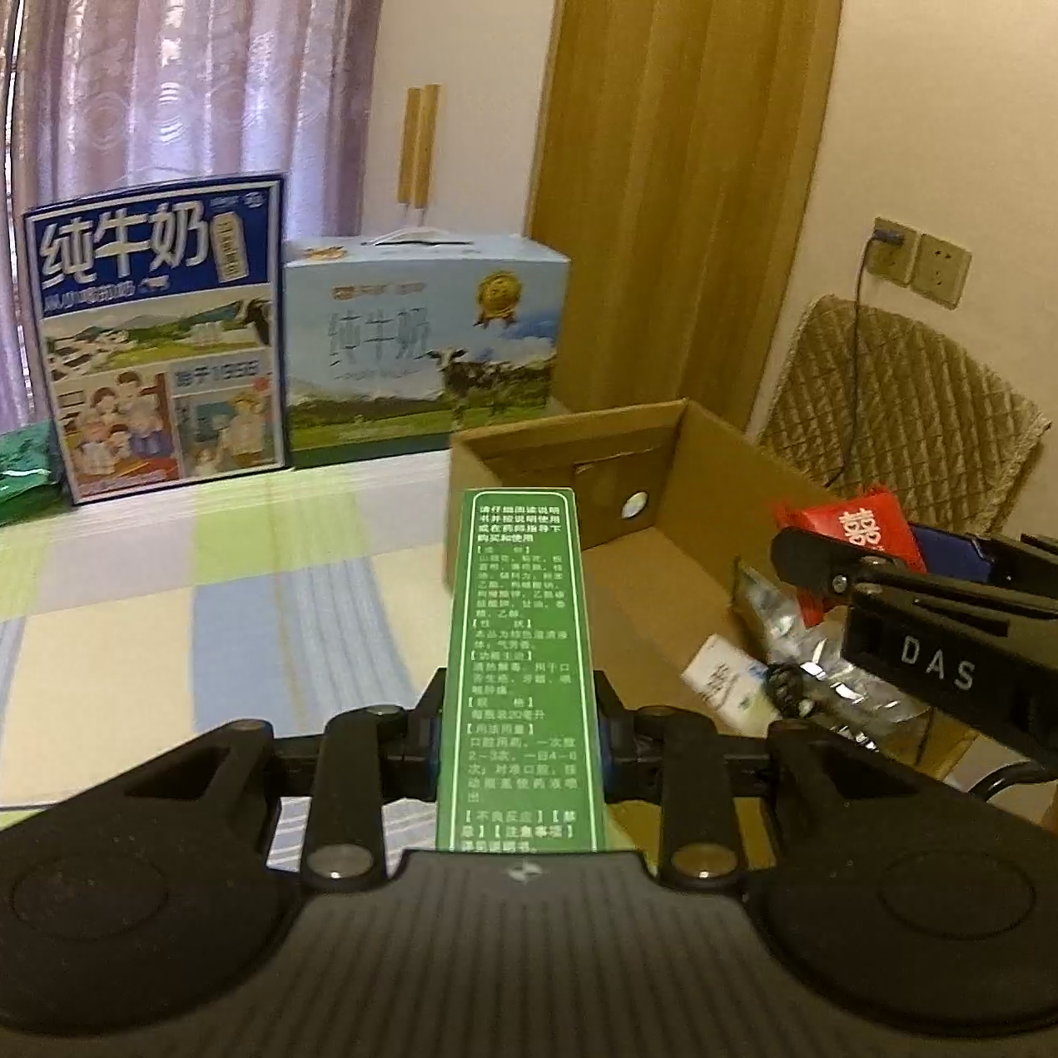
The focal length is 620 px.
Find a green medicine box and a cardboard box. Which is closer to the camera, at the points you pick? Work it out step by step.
Green medicine box: at (523, 658), depth: about 12.5 cm
Cardboard box: at (663, 575), depth: about 51.4 cm
Compare the depths: 12.5 < 51.4
Answer: green medicine box
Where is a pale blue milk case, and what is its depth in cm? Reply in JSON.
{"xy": [421, 350], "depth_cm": 56.0}
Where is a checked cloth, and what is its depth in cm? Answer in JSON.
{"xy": [113, 633], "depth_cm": 37.6}
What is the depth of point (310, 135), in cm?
110.8
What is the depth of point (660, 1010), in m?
0.040
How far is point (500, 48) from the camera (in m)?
0.637
